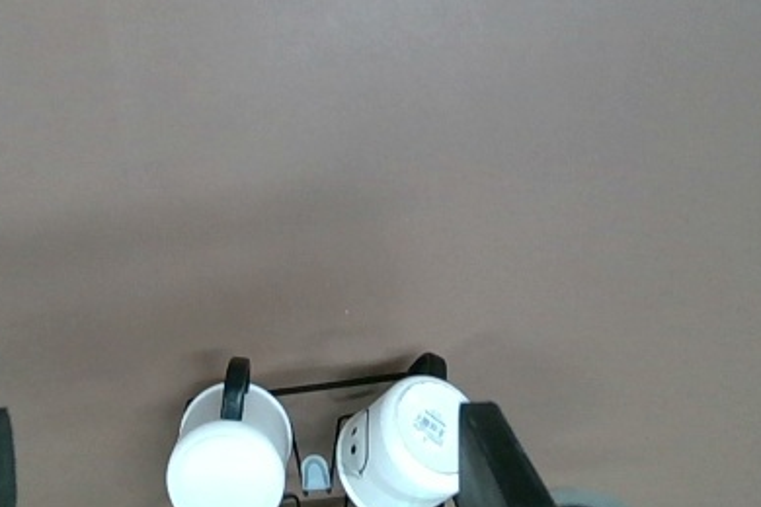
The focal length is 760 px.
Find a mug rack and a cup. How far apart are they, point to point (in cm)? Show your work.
Mug rack: at (315, 470), depth ≈ 57.5 cm
Cup: at (233, 451), depth ≈ 55.4 cm
Gap across the image ≈ 6.5 cm
Depth gap = 57.5 - 55.4 = 2.1 cm
Total distance = √(gap across the image² + depth gap²) = √(6.5² + 2.1²) = 6.8 cm
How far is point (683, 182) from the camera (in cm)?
67.5
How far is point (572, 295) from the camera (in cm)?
68.6
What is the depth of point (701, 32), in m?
0.663
